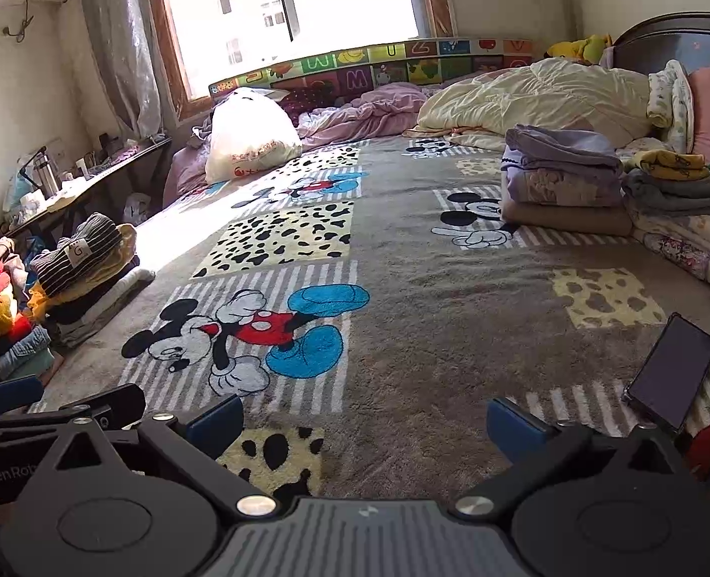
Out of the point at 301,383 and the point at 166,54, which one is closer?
the point at 301,383

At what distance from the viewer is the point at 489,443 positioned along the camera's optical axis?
289mm

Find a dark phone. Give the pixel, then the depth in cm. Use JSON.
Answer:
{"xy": [673, 372], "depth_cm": 27.5}

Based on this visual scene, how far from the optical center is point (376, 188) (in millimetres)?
866

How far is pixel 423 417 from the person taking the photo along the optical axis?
0.33 meters

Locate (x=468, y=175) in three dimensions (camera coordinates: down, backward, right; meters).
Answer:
(-0.273, -0.836, 0.270)

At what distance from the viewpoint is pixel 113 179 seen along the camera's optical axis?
6.476ft

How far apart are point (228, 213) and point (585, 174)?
0.84 m

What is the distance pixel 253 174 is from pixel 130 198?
109.5 cm

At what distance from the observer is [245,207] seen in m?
0.96

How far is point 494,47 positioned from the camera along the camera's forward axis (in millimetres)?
1510

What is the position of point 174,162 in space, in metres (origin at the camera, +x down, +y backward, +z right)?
(-0.600, -1.536, -0.847)

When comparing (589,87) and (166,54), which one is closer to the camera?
(589,87)

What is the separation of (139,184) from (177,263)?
1713 millimetres

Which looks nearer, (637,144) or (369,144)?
(637,144)

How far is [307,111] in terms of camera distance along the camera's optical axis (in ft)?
5.11

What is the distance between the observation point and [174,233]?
3.041 ft

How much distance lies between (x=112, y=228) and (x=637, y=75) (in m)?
1.49
